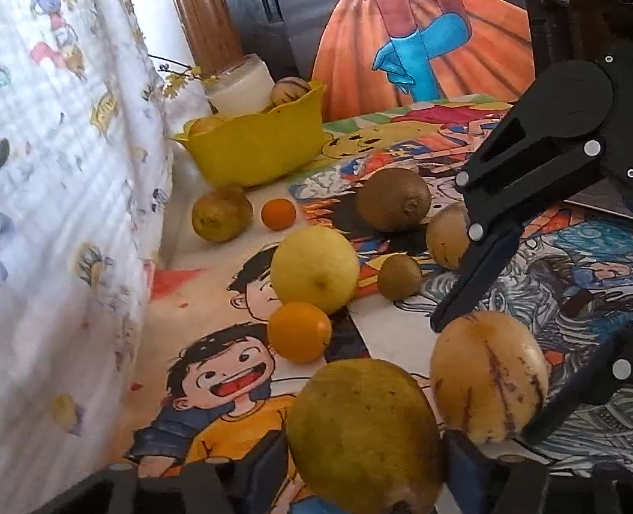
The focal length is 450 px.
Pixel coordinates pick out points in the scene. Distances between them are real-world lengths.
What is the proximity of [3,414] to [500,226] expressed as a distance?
7.94 inches

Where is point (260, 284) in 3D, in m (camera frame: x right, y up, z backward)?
(-0.043, -0.021, -0.340)

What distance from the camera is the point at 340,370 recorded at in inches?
5.83

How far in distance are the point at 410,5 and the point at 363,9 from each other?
0.108m

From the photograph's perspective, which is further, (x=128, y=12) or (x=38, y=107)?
(x=128, y=12)

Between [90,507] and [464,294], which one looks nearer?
[90,507]

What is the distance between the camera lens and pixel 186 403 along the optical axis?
0.238m

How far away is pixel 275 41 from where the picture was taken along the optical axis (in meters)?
0.848

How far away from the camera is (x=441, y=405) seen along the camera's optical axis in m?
0.157

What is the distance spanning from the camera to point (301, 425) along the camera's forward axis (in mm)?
139

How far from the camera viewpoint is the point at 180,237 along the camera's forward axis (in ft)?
1.552

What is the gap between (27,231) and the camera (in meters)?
0.151

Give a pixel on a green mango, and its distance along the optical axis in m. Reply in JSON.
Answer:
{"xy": [368, 450], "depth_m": 0.124}

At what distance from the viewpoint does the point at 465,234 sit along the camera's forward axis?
0.257m

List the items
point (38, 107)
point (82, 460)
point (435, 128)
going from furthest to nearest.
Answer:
1. point (435, 128)
2. point (38, 107)
3. point (82, 460)

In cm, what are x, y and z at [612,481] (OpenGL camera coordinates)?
(6.2, -4.6, -7.0)

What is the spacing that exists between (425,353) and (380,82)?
2.757 ft

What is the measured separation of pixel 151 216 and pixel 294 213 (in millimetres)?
135
